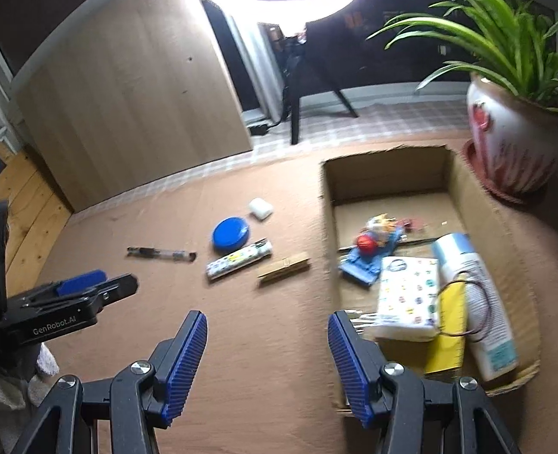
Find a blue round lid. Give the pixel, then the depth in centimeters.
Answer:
[231, 232], 33.9 centimeters

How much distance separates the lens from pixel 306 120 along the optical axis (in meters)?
0.525

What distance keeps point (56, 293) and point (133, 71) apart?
42.3 cm

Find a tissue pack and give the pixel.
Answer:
[409,298]

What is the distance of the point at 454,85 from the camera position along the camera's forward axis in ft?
1.544

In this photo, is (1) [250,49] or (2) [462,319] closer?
(2) [462,319]

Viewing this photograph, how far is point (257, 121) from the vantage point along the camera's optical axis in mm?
568

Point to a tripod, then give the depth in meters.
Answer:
[295, 85], 0.412 meters

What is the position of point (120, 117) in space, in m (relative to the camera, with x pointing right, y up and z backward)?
(-0.324, 0.235, -0.448)

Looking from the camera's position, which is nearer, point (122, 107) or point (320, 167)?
point (320, 167)

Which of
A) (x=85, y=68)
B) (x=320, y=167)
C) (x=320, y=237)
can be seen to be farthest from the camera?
(x=85, y=68)

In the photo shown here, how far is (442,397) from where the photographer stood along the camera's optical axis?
6.0cm

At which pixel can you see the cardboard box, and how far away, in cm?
(389, 163), 29.1 cm

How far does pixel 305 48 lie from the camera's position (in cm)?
38.0

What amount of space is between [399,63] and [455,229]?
1.436ft

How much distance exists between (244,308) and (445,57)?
0.670m

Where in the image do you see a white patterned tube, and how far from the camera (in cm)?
(238, 258), 31.0 cm

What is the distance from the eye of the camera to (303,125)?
0.509 m

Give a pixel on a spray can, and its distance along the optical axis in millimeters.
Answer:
(476, 298), 174 millimeters

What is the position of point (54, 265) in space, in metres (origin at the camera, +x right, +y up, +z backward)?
(-0.543, -0.080, -0.470)

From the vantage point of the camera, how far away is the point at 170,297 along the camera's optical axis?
0.312m

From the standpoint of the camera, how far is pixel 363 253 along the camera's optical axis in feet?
0.856

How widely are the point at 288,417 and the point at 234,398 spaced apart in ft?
0.184
